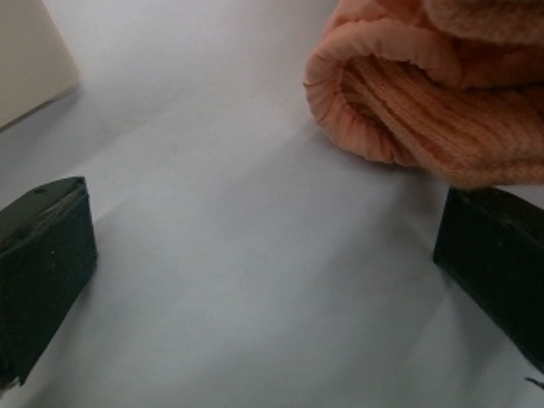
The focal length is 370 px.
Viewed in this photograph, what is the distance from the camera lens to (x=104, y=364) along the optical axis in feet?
0.287

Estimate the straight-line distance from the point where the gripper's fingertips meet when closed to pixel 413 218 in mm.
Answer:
41

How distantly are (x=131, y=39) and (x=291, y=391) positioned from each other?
125 millimetres

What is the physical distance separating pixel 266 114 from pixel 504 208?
73 mm

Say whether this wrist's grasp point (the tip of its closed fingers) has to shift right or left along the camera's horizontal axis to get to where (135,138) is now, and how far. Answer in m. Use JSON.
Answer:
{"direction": "left", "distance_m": 0.044}

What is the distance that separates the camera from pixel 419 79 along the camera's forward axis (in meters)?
0.085

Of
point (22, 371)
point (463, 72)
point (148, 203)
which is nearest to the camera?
point (22, 371)

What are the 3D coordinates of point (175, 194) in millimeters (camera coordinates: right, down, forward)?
(-29, -3, 107)

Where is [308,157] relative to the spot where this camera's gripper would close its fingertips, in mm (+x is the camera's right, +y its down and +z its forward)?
(11, -17, 6)

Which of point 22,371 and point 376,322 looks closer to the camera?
point 22,371

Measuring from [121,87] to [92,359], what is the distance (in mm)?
85

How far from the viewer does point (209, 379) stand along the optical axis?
8.9 cm

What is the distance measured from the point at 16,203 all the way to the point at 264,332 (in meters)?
0.065

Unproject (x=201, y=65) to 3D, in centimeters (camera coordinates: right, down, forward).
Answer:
(-2.5, -4.9, 12.8)

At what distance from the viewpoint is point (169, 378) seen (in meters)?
0.088

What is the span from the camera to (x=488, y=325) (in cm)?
9.2

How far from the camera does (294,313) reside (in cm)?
9.8

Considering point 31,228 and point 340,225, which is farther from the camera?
point 340,225

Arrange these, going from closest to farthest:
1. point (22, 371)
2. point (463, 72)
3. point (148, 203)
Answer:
1. point (22, 371)
2. point (463, 72)
3. point (148, 203)

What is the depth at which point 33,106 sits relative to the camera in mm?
114

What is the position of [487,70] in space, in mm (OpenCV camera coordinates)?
(44, -28, 80)

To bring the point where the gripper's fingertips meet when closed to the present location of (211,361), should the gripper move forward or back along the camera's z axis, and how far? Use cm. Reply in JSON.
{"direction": "back", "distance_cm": 2.1}

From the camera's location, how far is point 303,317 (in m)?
0.098

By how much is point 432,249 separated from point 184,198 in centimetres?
7.0

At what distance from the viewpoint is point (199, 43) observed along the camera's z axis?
0.132 meters

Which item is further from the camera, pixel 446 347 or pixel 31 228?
pixel 446 347

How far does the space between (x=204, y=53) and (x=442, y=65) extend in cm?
8.2
